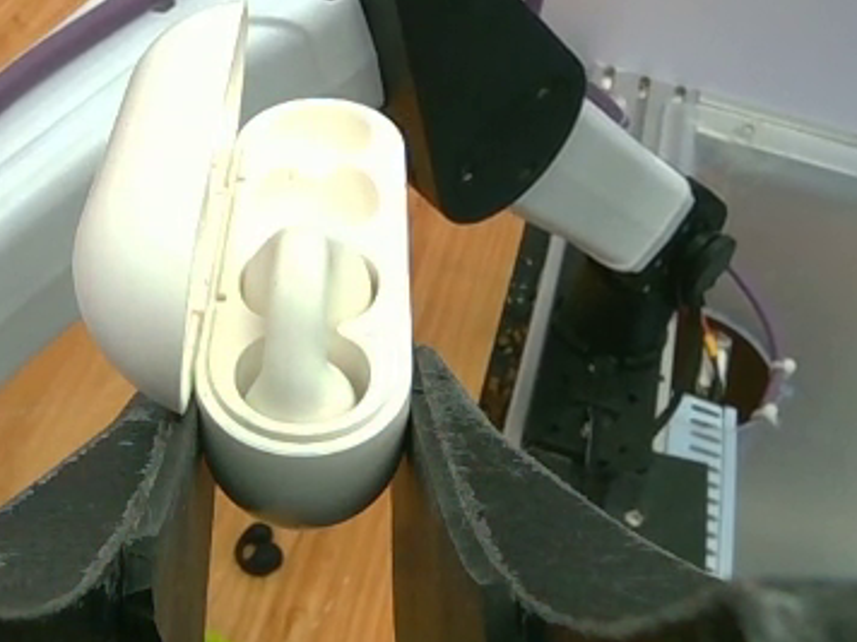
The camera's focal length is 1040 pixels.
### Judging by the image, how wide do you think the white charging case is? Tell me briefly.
Best guess: 0.038 m.

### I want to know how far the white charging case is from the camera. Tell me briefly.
0.119 m.

